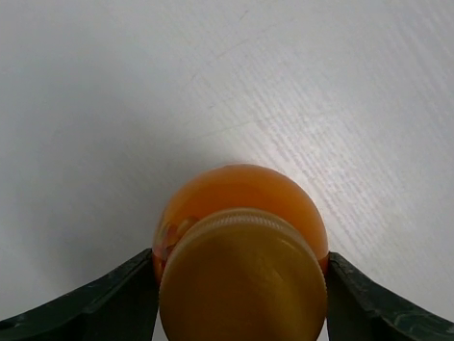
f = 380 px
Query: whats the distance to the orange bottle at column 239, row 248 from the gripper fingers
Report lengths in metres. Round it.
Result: 0.05
